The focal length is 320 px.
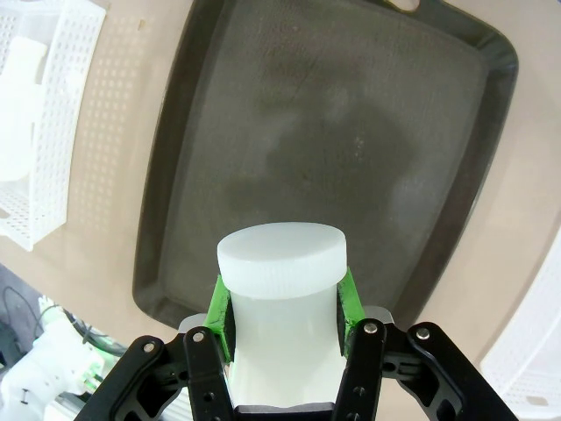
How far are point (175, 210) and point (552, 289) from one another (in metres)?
0.400

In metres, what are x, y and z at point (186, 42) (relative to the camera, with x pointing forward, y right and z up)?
(0.239, -0.083, 0.153)

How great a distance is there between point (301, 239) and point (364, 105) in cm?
17.0

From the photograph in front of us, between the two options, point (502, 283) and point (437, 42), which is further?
point (502, 283)

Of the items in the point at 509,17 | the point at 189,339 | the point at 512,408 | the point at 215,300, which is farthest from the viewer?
the point at 512,408

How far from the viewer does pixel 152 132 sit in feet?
0.964

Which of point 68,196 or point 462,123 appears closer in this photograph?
point 462,123

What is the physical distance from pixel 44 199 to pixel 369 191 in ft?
1.119

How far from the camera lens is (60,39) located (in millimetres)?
211

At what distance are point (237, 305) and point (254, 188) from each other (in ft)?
0.582

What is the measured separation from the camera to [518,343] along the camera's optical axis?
257mm

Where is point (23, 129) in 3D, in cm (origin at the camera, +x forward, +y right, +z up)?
(28.2, -31.2, 10.8)

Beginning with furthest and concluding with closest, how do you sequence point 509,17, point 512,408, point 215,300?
point 512,408, point 509,17, point 215,300

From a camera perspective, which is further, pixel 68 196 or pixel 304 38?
pixel 68 196

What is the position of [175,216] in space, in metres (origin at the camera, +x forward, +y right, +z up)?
(0.313, -0.108, 0.003)

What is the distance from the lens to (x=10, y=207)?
0.316 meters

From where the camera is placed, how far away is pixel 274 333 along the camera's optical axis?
0.126 metres

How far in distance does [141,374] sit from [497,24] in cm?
36.7

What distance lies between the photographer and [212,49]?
257 mm

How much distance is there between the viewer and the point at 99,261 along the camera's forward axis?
1.161 feet

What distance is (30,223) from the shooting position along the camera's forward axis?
0.268m

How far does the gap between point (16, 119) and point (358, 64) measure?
37.8 centimetres

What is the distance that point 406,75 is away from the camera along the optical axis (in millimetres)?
242
